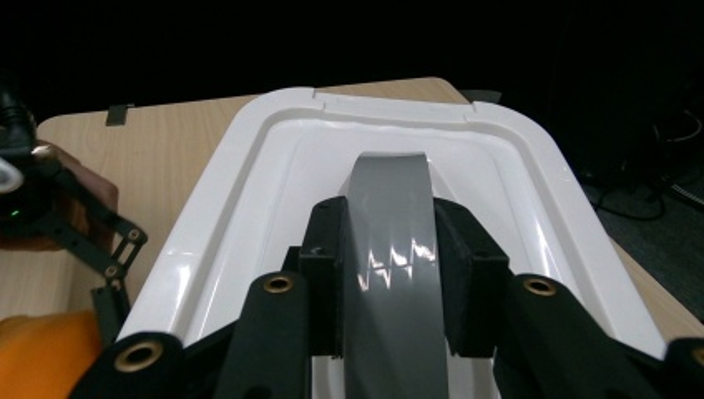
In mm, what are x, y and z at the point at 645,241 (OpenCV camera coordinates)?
(1164, 169, 1422)

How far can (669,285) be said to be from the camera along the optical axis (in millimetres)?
1288

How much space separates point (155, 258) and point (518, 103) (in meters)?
1.64

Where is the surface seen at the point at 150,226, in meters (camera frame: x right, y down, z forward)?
(-0.202, 0.028, 0.360)

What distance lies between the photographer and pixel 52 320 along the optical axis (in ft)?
0.67

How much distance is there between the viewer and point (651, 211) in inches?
60.77

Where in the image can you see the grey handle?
[387,225]

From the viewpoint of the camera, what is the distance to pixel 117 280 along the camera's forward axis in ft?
0.65

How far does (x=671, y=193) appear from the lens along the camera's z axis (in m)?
1.64

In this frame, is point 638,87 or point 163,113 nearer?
point 163,113

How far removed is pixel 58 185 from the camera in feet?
0.63

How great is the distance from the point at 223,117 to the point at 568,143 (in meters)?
1.57

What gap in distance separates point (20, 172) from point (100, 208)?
3.8 cm

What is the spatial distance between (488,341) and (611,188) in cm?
189.7

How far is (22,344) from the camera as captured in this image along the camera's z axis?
0.614 feet

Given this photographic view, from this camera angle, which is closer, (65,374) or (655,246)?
(65,374)

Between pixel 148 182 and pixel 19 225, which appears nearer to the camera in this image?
pixel 19 225

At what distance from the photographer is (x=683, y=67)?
1232 mm
